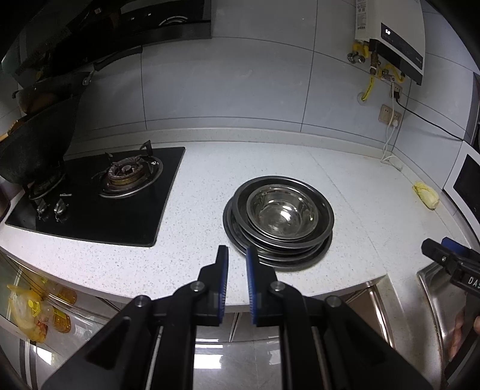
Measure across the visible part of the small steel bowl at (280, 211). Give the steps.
True span ≈ 12.8 cm
Edge pixels: (247, 198), (316, 226)
Span in the image = √((316 − 247)² + (226 − 198)²) = 74 px
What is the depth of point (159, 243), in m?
0.29
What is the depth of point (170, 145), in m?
0.59
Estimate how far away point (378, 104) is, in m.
0.54
